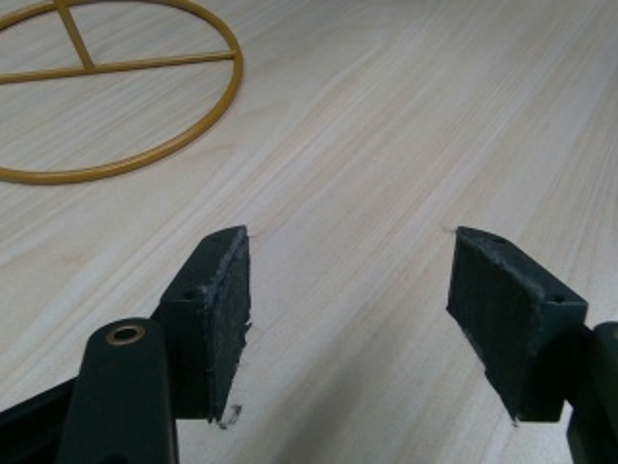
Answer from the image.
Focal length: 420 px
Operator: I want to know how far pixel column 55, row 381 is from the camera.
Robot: Roughly 6 inches.
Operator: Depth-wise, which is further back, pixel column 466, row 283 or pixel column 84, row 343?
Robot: Pixel column 84, row 343.
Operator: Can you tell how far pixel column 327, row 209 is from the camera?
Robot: Roughly 7 inches.
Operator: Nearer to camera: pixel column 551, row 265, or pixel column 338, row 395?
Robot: Pixel column 338, row 395.
